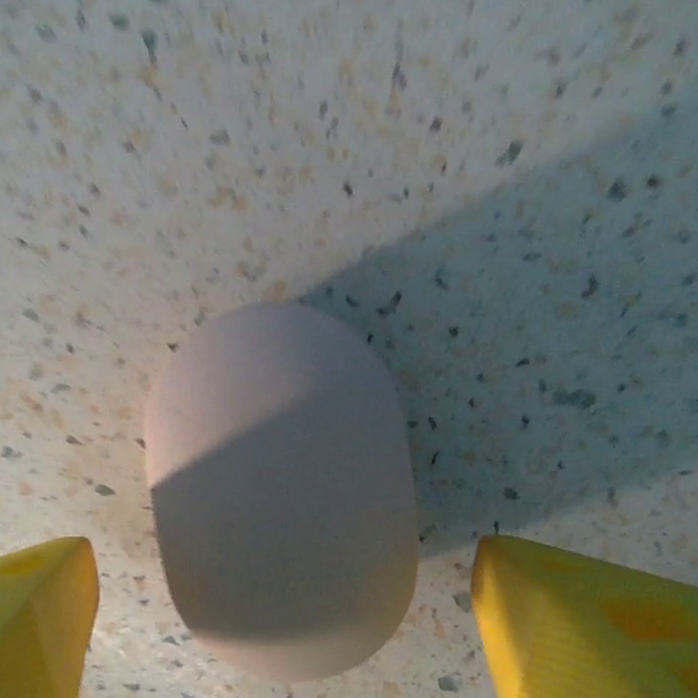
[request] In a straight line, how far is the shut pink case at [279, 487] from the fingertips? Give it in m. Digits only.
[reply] 0.017
